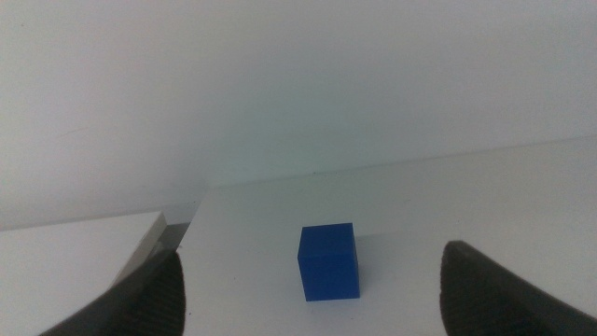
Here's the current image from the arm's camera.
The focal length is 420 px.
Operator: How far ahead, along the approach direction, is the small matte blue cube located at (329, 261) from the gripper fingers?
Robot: approx. 218 millimeters
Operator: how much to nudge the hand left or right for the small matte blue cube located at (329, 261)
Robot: right by 24 millimeters
